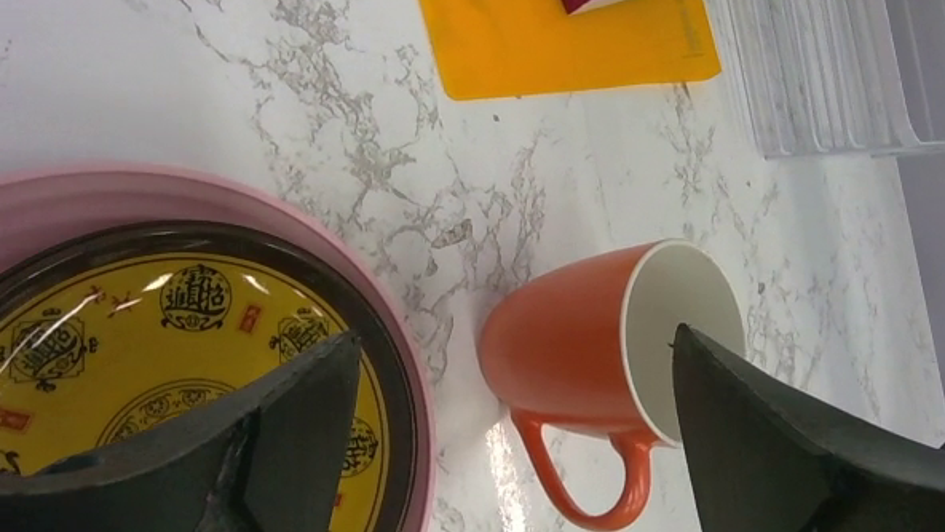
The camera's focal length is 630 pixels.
- Where does the orange-and-white mug sit, left or right, with respect to the gripper?
= right
- How far does the yellow-and-brown plate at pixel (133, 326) sit from the gripper fingertips? Answer in mm. Number only.
= 132
- Tell me the along-axis distance from the gripper's tips to the orange-and-white mug. Answer in mm. Number only.
= 45
